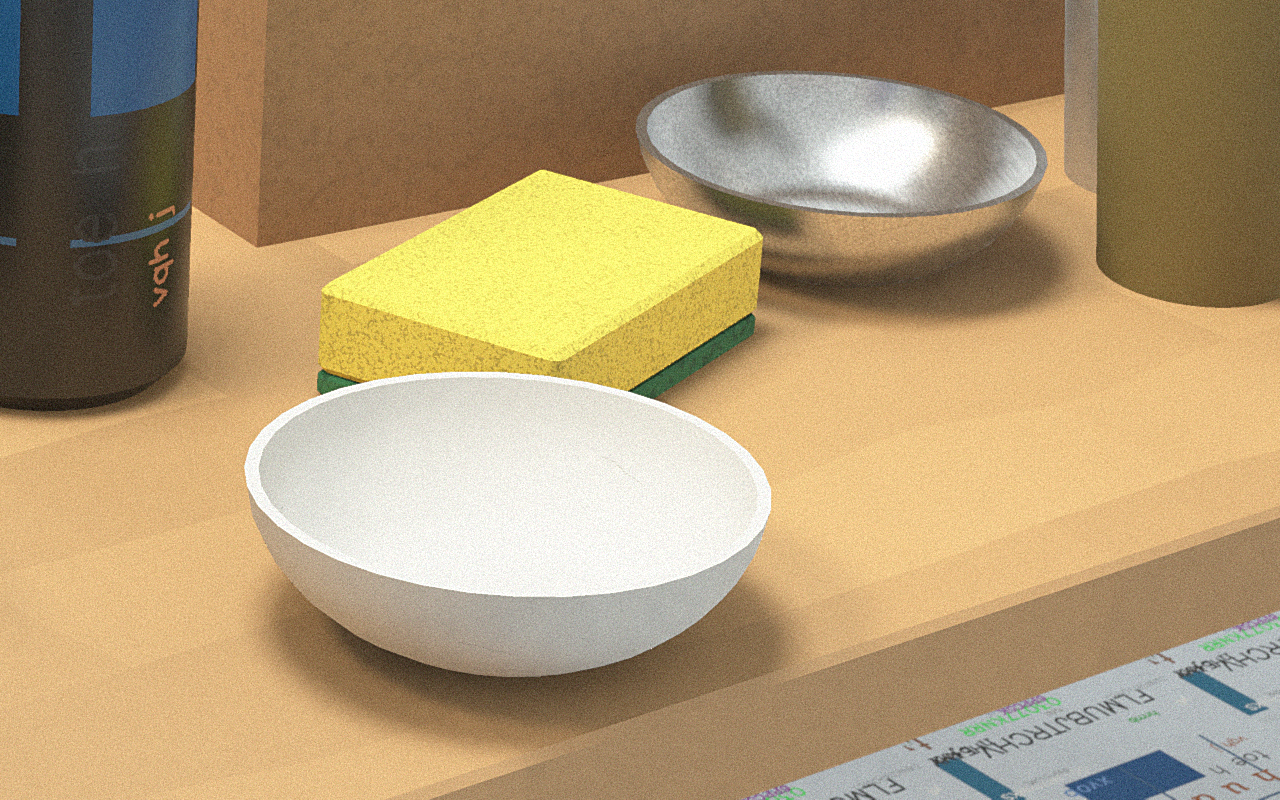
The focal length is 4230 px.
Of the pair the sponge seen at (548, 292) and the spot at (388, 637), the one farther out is the sponge seen at (548, 292).
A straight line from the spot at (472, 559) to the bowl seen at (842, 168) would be 26.8 centimetres long.
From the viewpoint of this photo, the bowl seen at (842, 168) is 118.0 centimetres away.
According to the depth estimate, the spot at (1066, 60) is 120.5 centimetres from the camera.
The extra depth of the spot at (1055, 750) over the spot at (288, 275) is 177.1 centimetres.
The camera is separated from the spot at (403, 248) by 105.0 centimetres.
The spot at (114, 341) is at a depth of 100.8 centimetres.
